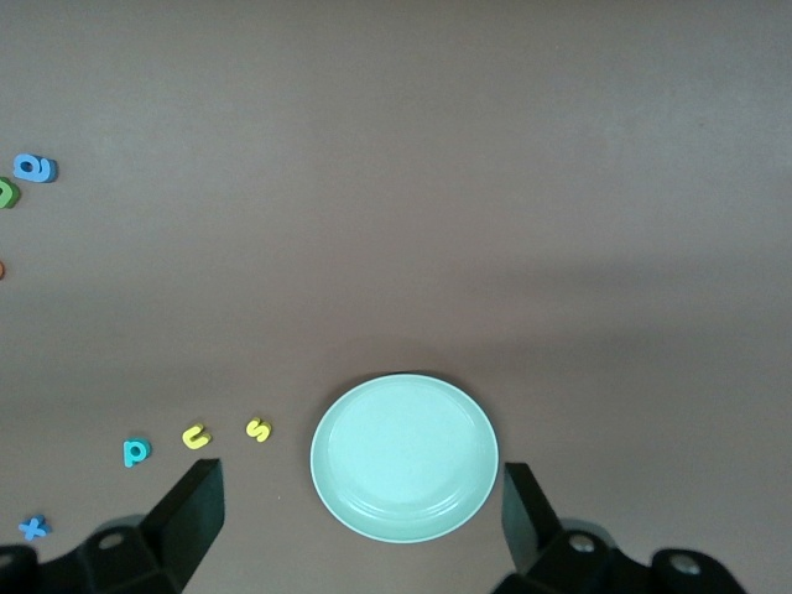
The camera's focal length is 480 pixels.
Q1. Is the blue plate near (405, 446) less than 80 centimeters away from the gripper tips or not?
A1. yes

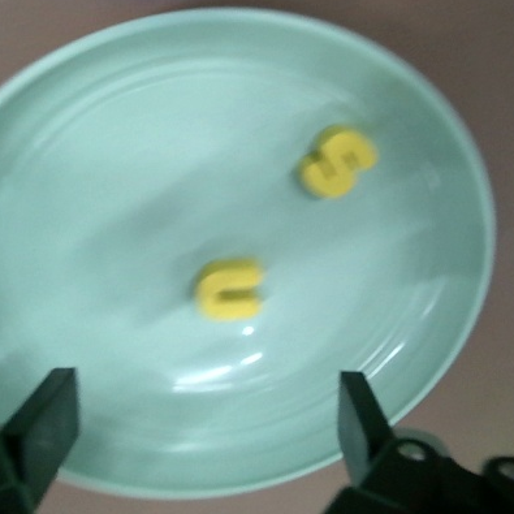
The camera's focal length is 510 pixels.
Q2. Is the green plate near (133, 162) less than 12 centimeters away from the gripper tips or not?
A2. yes

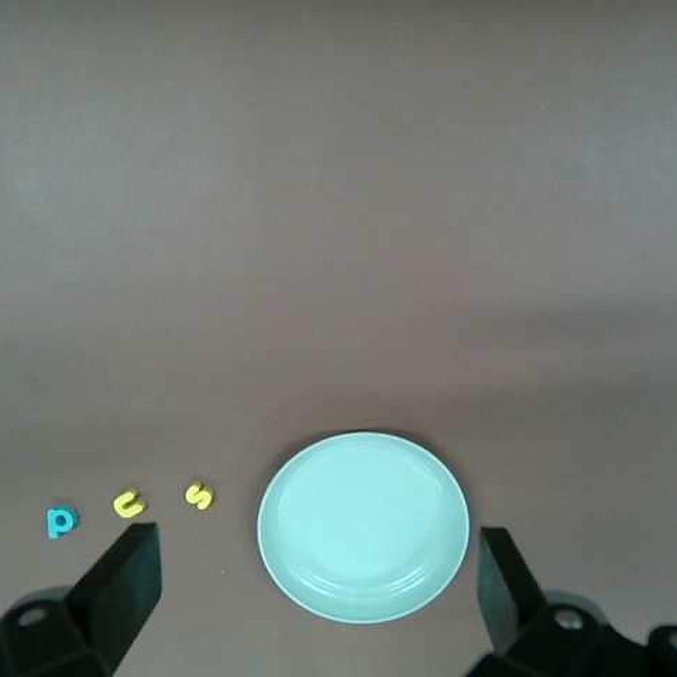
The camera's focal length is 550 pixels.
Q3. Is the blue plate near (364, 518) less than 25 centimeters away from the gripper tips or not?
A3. no

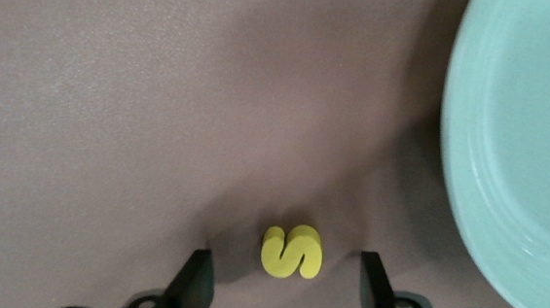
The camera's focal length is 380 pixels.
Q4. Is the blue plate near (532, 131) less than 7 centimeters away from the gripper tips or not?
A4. no

